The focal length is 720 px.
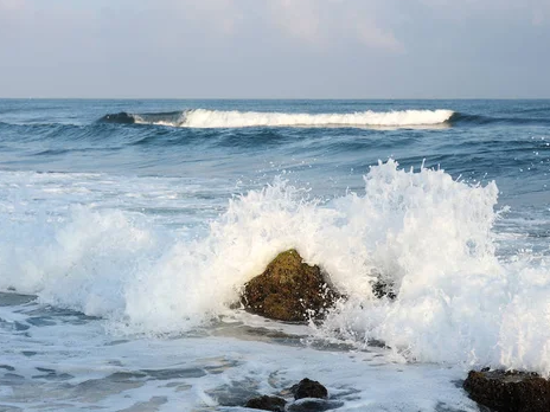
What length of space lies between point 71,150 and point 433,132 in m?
14.3

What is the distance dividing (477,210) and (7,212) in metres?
6.93

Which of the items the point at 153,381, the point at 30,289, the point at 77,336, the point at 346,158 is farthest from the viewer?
the point at 346,158

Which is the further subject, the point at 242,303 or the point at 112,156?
the point at 112,156

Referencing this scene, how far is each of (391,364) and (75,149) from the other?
21.9 meters

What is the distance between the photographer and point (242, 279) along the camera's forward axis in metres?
6.57

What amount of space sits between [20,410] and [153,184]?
1078 cm

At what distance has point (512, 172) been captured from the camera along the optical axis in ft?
51.7

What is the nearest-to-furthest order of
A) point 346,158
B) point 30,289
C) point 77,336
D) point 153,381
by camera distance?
point 153,381
point 77,336
point 30,289
point 346,158

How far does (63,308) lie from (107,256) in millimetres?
836

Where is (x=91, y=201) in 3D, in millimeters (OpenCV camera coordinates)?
(-3085, -71, 12216)

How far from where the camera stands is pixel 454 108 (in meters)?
64.5

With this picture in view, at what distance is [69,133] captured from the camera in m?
31.7

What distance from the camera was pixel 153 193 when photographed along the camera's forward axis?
43.2 feet

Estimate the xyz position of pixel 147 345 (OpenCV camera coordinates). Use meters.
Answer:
(-0.97, 1.06, 5.52)

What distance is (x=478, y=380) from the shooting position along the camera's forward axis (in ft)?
14.2

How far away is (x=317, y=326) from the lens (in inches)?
231

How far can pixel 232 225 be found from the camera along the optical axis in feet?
22.5

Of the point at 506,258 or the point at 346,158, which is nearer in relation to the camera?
the point at 506,258

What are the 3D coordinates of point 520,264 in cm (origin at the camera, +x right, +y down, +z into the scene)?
(217, 52, 630)

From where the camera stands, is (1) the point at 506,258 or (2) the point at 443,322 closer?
(2) the point at 443,322

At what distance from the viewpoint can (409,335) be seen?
5305 mm

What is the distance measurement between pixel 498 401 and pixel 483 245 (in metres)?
2.69
